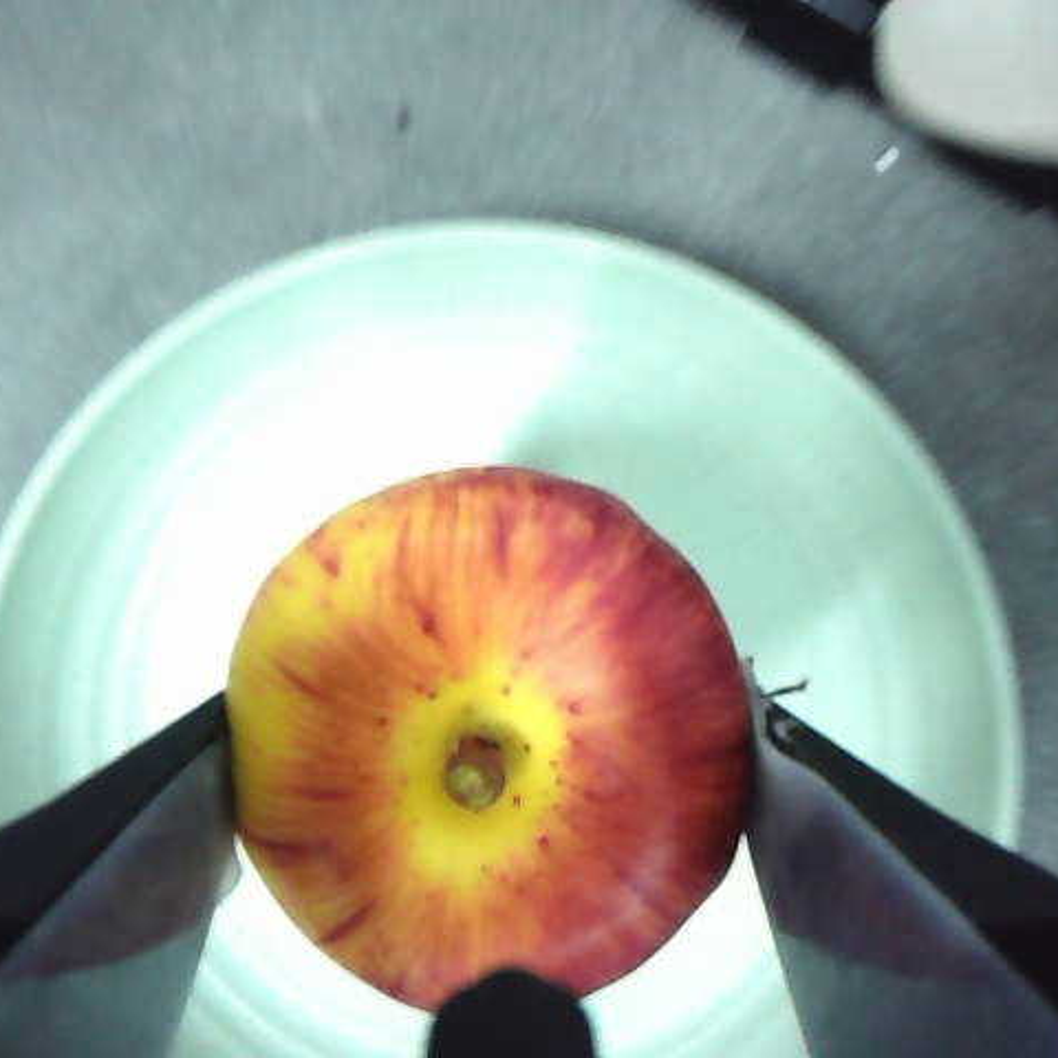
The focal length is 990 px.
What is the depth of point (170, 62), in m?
0.224
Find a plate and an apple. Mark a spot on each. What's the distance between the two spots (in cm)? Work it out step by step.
Plate: pixel (382, 358), depth ≈ 20.7 cm
Apple: pixel (490, 721), depth ≈ 11.0 cm
Difference across the image ≈ 6.1 cm
Depth difference = 20.7 - 11.0 = 9.7 cm
Distance = sqrt(difference across the image^2 + depth difference^2) = sqrt(6.1^2 + 9.7^2) = 11.5 cm
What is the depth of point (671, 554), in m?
0.116
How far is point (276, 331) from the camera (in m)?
0.200
